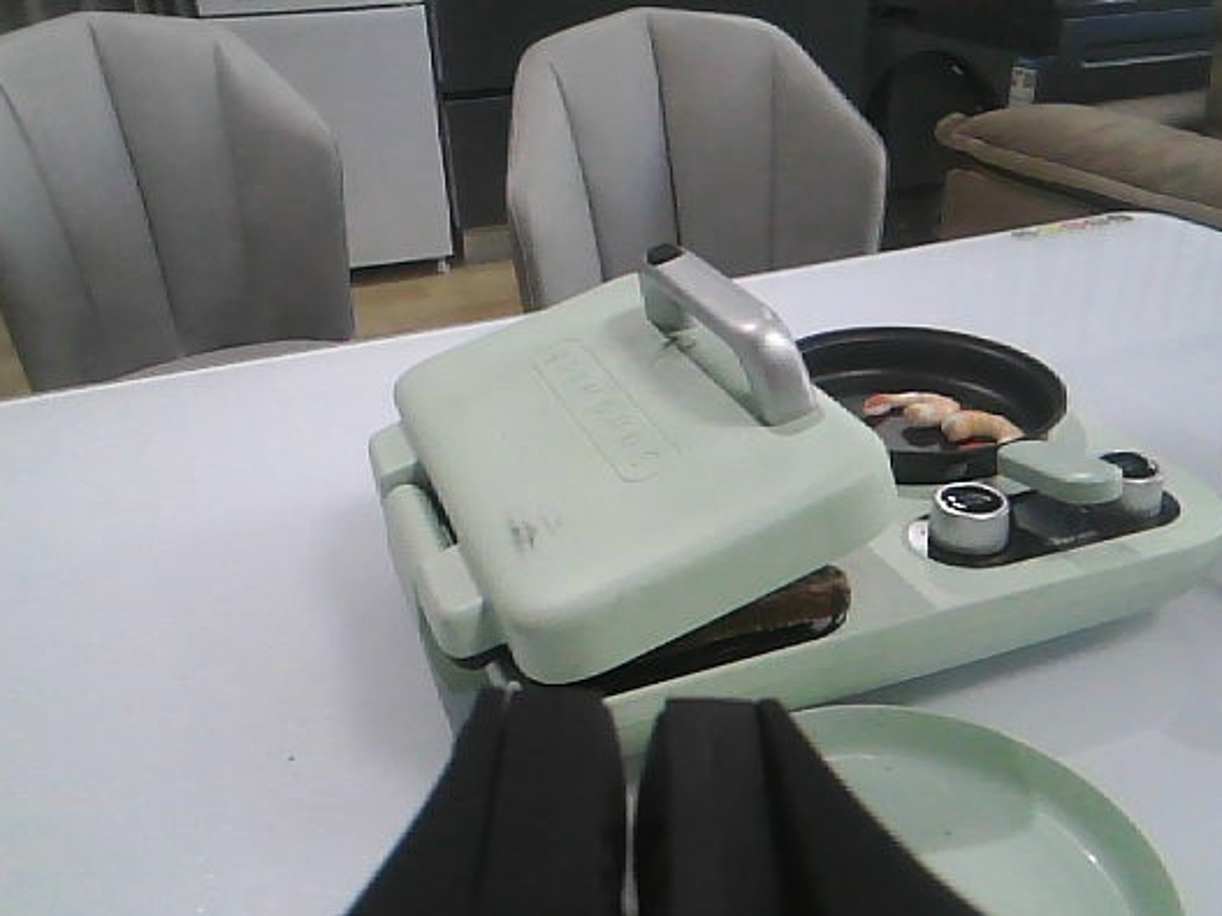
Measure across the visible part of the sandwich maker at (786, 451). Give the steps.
Actual size ≈ 17.4 cm
Endpoints: (740, 287), (854, 692)
Size in pixels = √((854 - 740)² + (692 - 287)²) = 421 px
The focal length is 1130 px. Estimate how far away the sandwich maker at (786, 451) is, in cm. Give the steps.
Depth = focal length · actual size / size in pixels = 1130 · 17.4 / 421 = 46.7 cm
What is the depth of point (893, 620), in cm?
46.0
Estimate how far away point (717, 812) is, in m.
0.097
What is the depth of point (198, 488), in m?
0.702
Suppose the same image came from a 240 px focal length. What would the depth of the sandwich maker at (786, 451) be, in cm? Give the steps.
Depth = focal length · actual size / size in pixels = 240 · 17.4 / 421 = 9.9 cm
